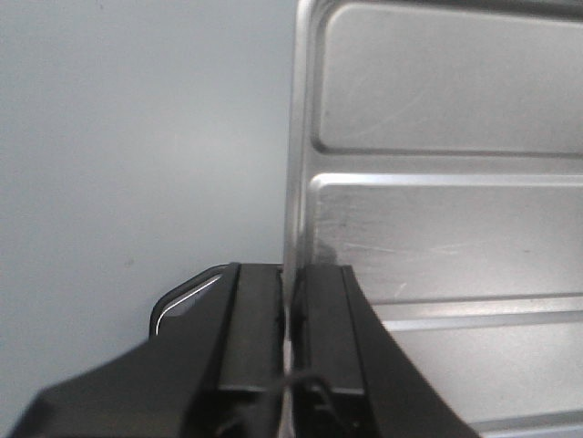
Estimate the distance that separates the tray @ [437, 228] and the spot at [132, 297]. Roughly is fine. Roughly 90 centimeters
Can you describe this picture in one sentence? A dark gripper reaches down at the raised edge of a silver metal tray with several compartments, which sits on a plain grey surface beside a partly hidden dark object with a shiny rim.
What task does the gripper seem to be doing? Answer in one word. Grasping
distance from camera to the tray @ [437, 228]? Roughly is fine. Roughly 14 centimeters
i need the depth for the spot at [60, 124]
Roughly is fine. Roughly 98 centimeters
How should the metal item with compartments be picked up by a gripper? Pinch its raised rim firmly and lift slowly, keeping it level.
